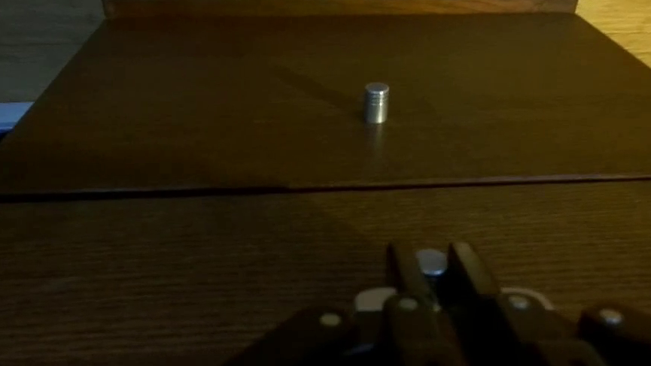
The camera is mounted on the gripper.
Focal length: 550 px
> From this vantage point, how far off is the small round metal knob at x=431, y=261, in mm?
159 mm from the camera.
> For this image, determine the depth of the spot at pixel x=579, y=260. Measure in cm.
Roughly 18.5 cm from the viewpoint.
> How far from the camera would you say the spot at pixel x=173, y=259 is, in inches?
The depth is 7.4 in.
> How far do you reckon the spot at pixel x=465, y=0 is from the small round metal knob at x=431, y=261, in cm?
Close to 31.5 cm.
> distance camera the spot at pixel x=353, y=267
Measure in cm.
18.3 cm or so.
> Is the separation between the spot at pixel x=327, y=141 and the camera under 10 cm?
No.
